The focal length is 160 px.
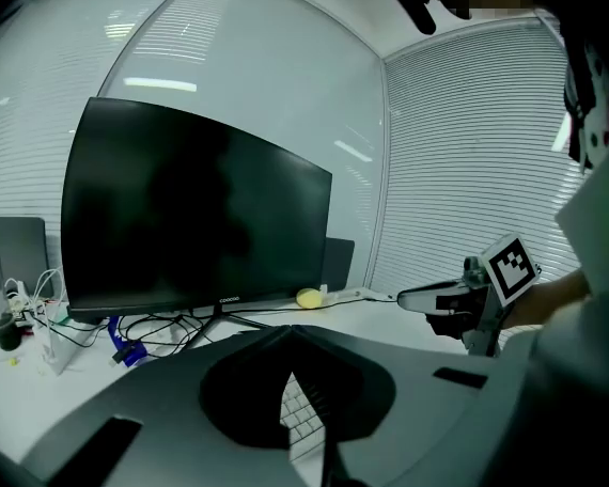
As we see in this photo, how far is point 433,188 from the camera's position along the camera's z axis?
0.627 m

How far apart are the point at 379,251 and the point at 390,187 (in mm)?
356

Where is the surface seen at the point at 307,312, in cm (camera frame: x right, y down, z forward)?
(1.1, 23.0, 51.2)

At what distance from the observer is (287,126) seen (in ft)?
1.738

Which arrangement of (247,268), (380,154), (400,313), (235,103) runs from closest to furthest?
(247,268) < (235,103) < (400,313) < (380,154)

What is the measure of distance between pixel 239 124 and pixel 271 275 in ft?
1.620

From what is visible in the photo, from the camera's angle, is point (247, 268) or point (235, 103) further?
point (235, 103)

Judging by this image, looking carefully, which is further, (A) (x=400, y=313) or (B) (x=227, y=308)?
(A) (x=400, y=313)

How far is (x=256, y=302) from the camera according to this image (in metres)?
0.521

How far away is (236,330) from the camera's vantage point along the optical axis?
0.355m

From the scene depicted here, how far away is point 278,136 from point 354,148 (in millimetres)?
410

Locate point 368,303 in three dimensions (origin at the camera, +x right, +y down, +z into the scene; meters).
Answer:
(0.265, 0.248, 0.625)

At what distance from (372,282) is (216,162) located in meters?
0.919

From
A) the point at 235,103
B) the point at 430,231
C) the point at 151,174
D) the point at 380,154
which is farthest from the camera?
the point at 380,154

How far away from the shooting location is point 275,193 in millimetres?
392

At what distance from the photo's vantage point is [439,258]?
23.96 inches

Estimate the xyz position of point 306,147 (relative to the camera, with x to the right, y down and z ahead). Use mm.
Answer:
(11, -378, 585)

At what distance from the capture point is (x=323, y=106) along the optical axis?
0.602 metres

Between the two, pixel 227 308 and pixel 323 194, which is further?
pixel 323 194

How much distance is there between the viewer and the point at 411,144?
2.251ft

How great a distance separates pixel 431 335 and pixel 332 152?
787 mm

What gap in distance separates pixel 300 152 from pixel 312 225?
31.1cm

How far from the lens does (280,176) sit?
39.6cm
